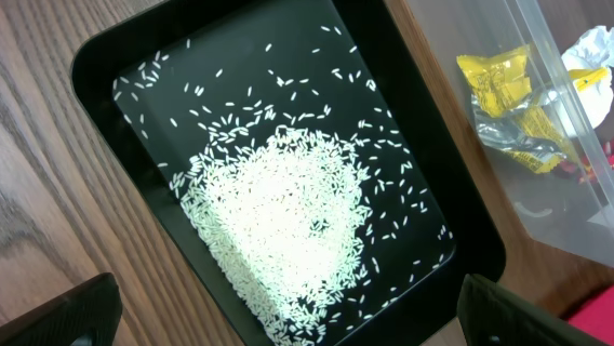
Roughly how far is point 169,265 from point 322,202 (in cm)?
11.5

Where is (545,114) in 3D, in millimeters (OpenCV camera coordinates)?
(146, -36, 219)

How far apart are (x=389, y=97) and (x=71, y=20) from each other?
21.8 centimetres

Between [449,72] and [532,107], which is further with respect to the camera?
[449,72]

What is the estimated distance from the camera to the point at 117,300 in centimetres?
9.4

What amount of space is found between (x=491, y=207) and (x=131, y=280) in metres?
0.287

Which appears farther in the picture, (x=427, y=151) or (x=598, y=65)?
(x=598, y=65)

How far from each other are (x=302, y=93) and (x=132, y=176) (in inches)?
4.93

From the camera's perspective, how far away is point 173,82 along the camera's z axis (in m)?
0.226

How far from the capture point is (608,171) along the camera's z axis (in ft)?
0.674

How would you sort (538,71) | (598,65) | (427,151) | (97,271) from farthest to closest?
(598,65)
(427,151)
(97,271)
(538,71)

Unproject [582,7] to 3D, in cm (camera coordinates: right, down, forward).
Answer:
(24.4, -14.8, 31.8)

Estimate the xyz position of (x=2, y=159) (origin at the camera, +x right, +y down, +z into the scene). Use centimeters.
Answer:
(-18.6, -0.8, 20.4)

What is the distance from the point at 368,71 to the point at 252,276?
171 mm

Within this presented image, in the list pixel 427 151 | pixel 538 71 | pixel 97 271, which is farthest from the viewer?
pixel 427 151

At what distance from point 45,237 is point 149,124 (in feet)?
0.314

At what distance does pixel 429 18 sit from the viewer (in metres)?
0.258

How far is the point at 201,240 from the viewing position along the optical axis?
235mm

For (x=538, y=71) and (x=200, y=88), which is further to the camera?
(x=200, y=88)

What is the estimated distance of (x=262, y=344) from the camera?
24.9cm

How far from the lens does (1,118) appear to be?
0.203 meters

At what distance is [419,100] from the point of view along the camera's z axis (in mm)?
243

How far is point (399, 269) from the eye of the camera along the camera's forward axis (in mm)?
280
